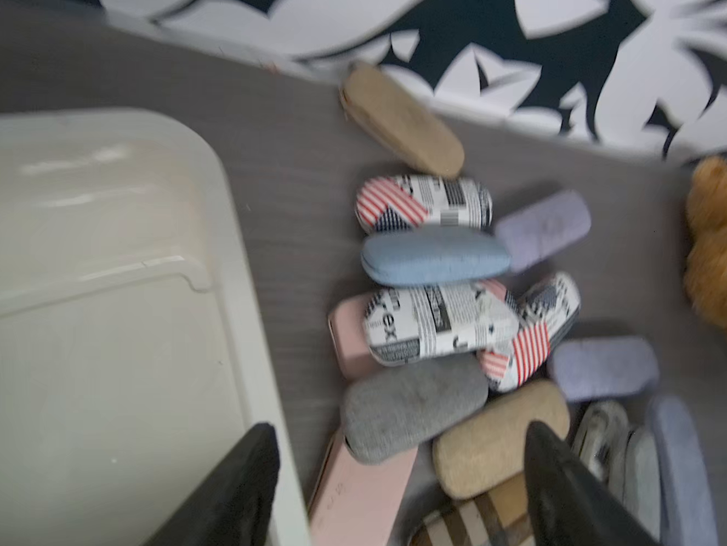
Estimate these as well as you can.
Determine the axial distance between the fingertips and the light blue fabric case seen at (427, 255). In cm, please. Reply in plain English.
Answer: To be level with the light blue fabric case seen at (427, 255), the gripper must still advance 22.8 cm.
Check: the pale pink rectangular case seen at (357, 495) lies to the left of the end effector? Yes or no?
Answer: yes
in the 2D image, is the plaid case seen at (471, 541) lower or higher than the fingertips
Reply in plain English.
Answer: In the 2D image, the plaid case seen at (471, 541) appears lower than the fingertips.
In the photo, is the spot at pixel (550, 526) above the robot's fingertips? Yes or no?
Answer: No.
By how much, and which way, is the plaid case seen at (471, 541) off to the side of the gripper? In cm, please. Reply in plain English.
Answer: Compared with the fingertips, the plaid case seen at (471, 541) sits off to the side by 6.8 cm to the right.
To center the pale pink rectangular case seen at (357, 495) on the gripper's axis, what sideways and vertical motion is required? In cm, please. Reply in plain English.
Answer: The sideways and vertical offset from the gripper's axis to the pale pink rectangular case seen at (357, 495) is 2.7 cm to the left and 21.9 cm down.
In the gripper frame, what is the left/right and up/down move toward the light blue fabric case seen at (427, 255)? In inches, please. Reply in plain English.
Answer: In gripper coordinates, pointing the fingers straight at the light blue fabric case seen at (427, 255) calls for a shift of 1.3 in to the right and 3.0 in down.
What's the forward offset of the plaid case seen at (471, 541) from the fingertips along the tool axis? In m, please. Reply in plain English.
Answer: The gripper's remaining advance to be level with the plaid case seen at (471, 541) is 0.109 m.
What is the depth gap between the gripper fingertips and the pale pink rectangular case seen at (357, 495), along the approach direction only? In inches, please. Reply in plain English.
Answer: Along the gripper's pointing direction, the pale pink rectangular case seen at (357, 495) lies ahead of the fingertips by 4.5 in.
